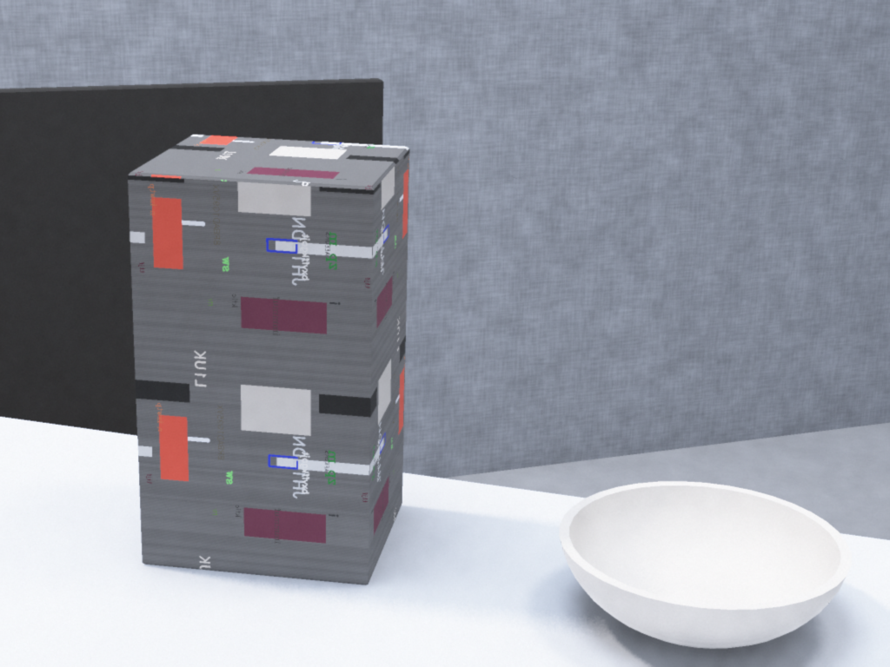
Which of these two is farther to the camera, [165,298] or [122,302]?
[122,302]

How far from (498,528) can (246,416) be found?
10.1 centimetres

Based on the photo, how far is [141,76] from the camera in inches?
110.55

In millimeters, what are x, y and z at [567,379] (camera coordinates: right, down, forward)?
(268, 101, 3329)

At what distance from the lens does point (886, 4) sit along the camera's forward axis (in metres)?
3.325

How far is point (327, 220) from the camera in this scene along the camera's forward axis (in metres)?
0.430

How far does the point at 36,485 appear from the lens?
529 millimetres

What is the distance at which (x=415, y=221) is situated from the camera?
3088 mm

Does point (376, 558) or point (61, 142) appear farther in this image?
point (61, 142)

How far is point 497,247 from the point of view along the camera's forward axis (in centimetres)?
317.1

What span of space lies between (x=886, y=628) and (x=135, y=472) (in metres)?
0.260

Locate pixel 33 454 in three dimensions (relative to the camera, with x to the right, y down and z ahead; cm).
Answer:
(-14.9, 4.4, 55.4)

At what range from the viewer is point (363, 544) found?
46.0cm

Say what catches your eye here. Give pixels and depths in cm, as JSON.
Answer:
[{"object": "bowl", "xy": [703, 561], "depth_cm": 47.5}]

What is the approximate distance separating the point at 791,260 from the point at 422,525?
304.7 cm

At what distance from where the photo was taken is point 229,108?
0.837 meters

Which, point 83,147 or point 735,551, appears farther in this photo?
point 83,147

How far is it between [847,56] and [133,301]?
3100 mm
